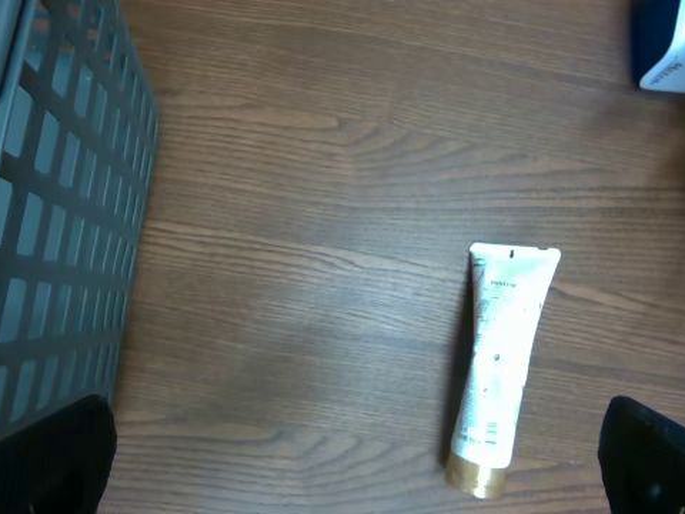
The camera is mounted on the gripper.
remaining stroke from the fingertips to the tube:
28.4 centimeters
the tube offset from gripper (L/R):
Right: 13.8 centimeters
